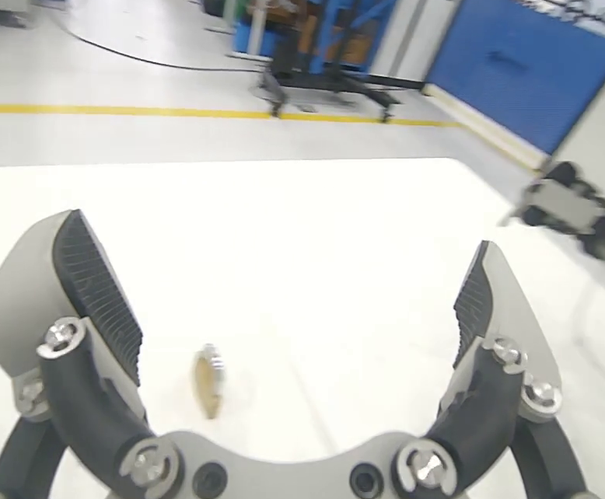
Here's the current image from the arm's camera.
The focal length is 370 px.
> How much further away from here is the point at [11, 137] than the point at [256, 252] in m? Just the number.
0.95
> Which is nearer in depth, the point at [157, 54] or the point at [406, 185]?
point at [406, 185]
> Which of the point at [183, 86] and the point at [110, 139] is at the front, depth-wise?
point at [110, 139]
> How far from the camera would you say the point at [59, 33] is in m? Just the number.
2.10
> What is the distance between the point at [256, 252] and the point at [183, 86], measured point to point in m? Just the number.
2.02
